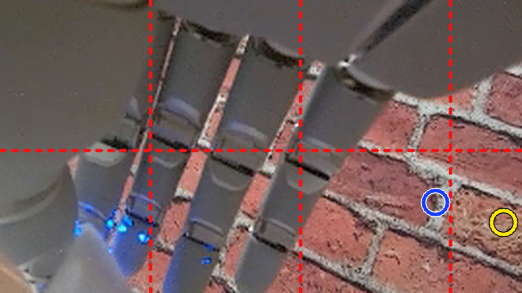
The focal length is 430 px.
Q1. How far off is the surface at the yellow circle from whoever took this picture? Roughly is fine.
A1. Around 20 inches

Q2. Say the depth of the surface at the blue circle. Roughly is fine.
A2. Around 20 inches

